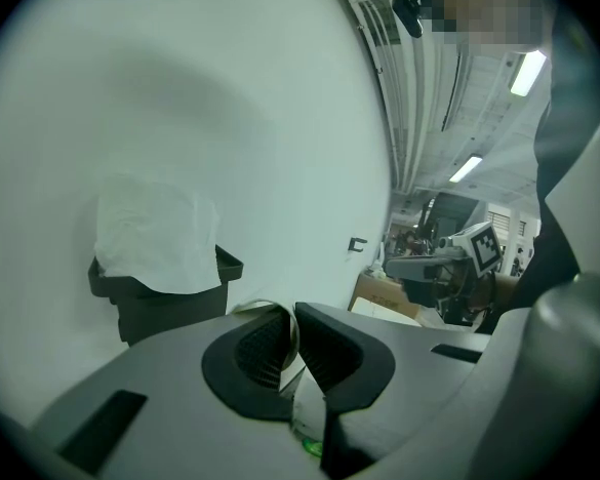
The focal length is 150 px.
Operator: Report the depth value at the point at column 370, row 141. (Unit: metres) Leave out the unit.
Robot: 1.052
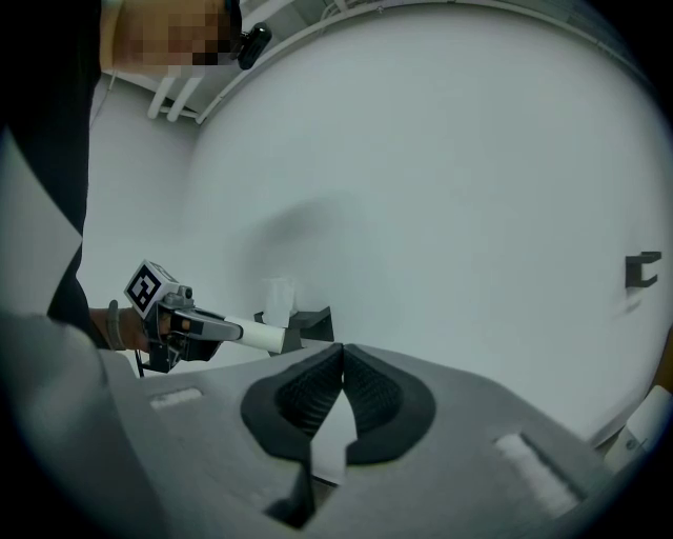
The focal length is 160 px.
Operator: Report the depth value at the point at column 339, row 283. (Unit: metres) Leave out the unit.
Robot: 0.393
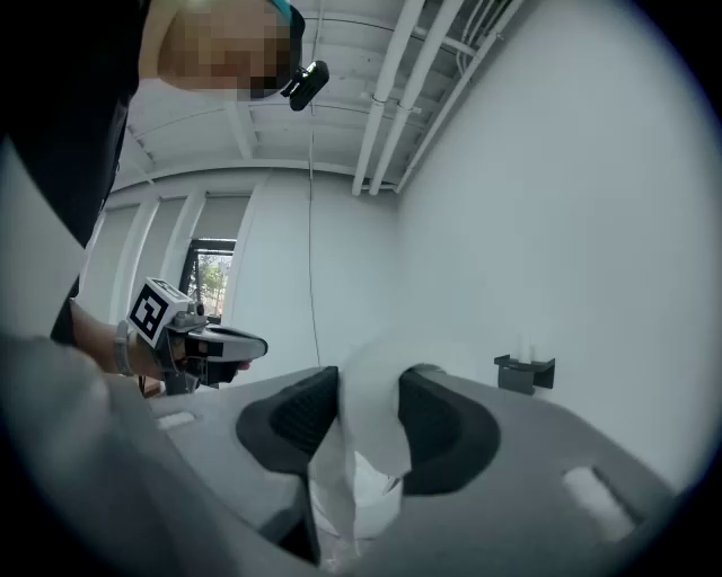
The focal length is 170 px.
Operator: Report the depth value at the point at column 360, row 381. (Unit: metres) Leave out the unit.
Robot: 0.096
